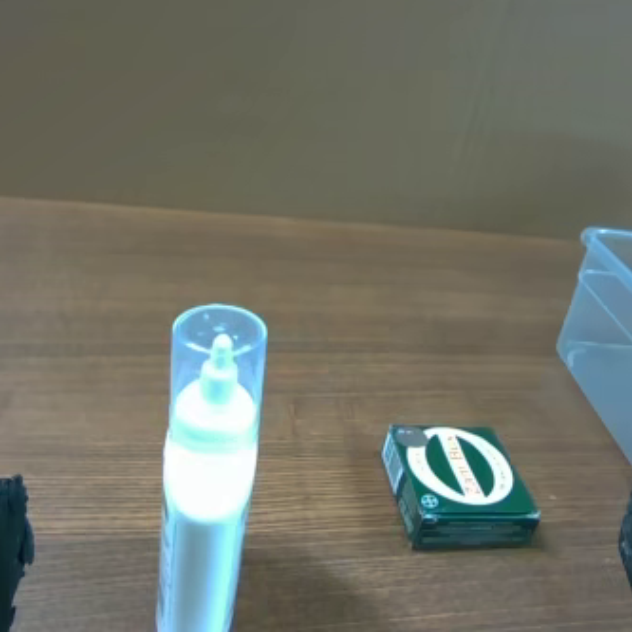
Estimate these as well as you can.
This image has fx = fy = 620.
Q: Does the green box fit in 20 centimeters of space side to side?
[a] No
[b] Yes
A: b
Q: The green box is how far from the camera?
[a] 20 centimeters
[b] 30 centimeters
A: b
